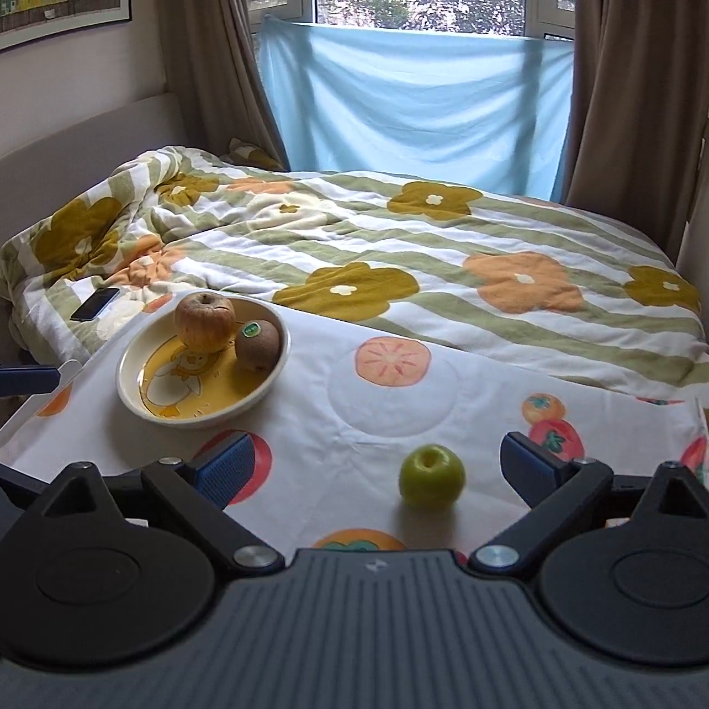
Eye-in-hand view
Q: Is the smaller green apple wider than 10 cm across?
A: No
Q: Where the smaller green apple located at (431, 474) currently is, that's where the fruit-print cloth located at (336, 427) should go; what's the move in the camera's left/right, up/down and forward/back directions?
A: Right: 7.7 cm, down: 1.7 cm, back: 9.1 cm
